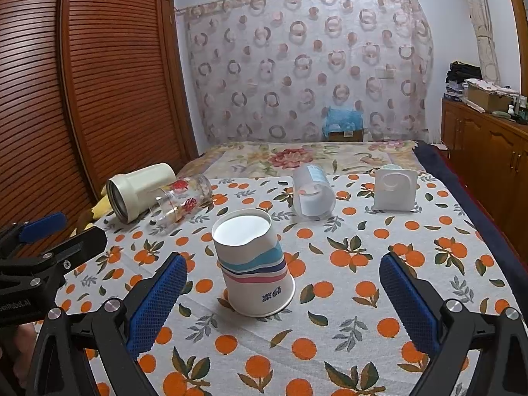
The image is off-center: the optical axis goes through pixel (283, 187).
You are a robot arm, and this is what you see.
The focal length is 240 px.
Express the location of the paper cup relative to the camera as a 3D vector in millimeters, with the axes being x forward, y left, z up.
(193, 20, -79)

